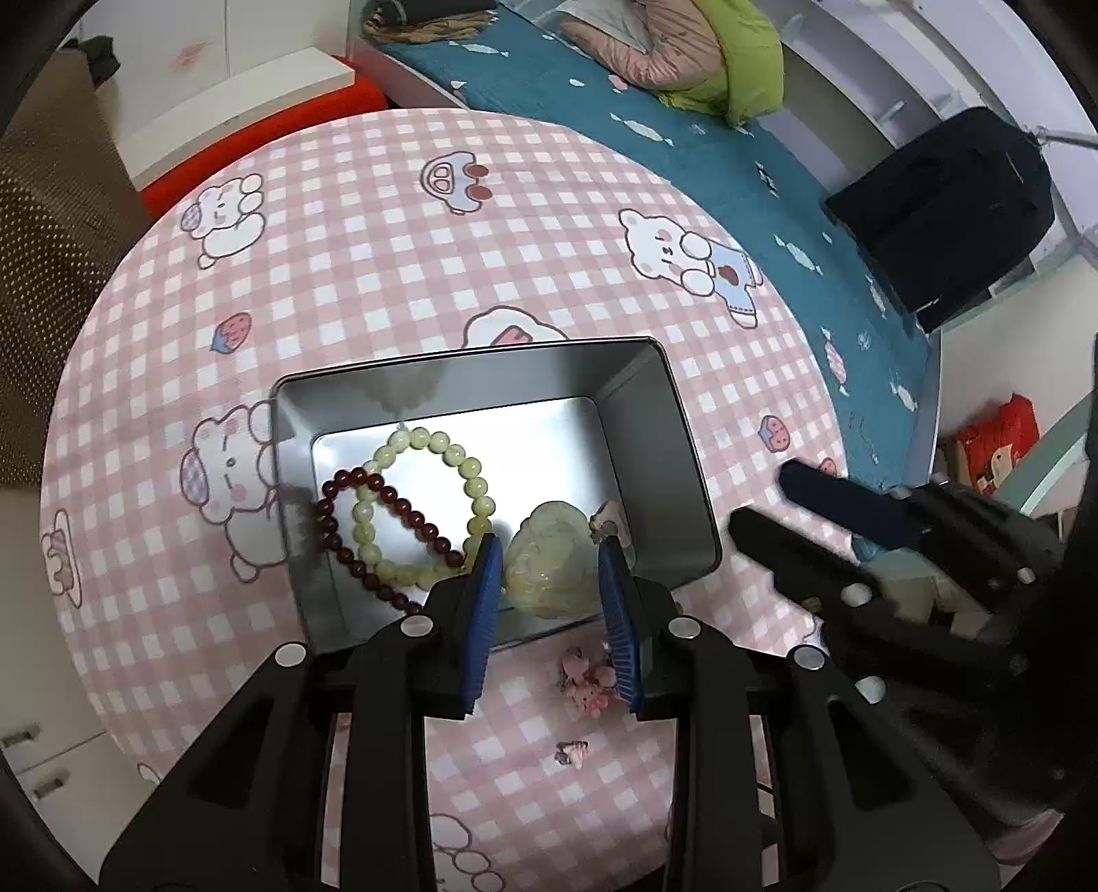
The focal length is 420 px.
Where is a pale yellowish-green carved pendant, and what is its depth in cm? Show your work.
Position in the image: (550, 556)
Edge pixels: (547, 502), (553, 619)
Size in the image = √((553 - 547)² + (619 - 502)²) = 117 px
True size ≈ 3.7 cm
Distance = focal length · true size / size in the image = 420 · 3.7 / 117 = 13.3 cm
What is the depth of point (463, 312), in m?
0.210
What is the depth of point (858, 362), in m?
0.805
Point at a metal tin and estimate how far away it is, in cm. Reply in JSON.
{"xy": [639, 419], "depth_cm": 18.2}
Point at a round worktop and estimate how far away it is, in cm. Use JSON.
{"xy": [385, 227], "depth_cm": 20.8}
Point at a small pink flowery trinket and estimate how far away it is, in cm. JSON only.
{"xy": [587, 680], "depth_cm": 17.8}
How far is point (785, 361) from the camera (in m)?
0.285
